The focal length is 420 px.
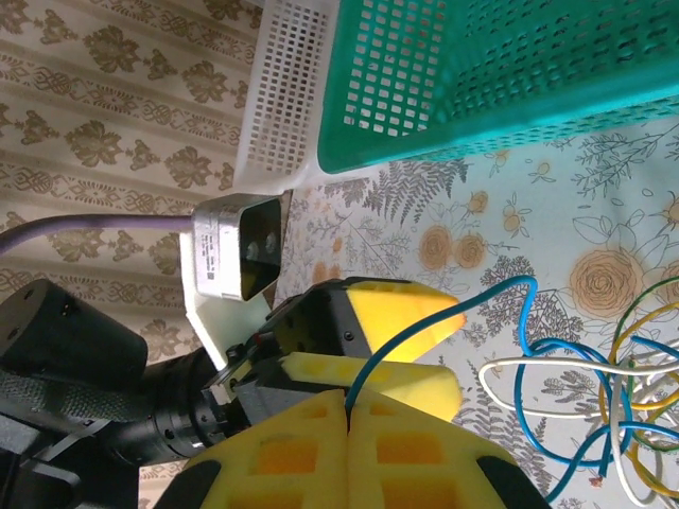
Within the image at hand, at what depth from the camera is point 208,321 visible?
18.2cm

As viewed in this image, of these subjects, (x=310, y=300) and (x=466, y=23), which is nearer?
(x=310, y=300)

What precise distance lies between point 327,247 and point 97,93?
16.14 inches

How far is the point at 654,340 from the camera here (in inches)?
8.29

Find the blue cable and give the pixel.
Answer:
(459, 308)

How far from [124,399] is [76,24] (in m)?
0.611

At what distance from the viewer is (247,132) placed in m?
0.587

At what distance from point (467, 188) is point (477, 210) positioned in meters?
0.025

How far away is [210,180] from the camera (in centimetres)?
68.4

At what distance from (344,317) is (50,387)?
0.139 meters

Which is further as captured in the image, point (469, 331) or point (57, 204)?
point (57, 204)

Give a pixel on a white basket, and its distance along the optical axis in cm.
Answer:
[286, 95], 60.8 cm

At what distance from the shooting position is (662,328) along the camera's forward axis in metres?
0.208

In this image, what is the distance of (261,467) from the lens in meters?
0.068

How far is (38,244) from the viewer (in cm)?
57.6

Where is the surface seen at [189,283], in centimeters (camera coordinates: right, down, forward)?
(-6.5, 1.2, 17.5)

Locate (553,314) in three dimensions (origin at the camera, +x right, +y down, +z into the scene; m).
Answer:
(0.133, 0.038, 0.260)

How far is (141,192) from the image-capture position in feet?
2.082

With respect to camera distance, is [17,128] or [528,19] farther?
[17,128]
